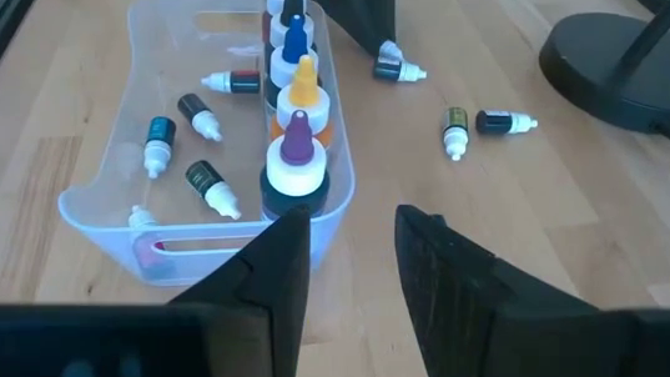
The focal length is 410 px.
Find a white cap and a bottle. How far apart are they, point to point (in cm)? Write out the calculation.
White cap: pixel (221, 199), depth ≈ 26.0 cm
Bottle: pixel (162, 125), depth ≈ 29.5 cm
Difference across the image ≈ 7.2 cm
Depth difference = 29.5 - 26.0 = 3.5 cm
Straight-line distance = √(difference across the image² + depth difference²) = √(7.2² + 3.5²) = 8.0 cm
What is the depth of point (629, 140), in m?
0.345
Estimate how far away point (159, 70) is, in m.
0.351
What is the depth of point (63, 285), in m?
0.239
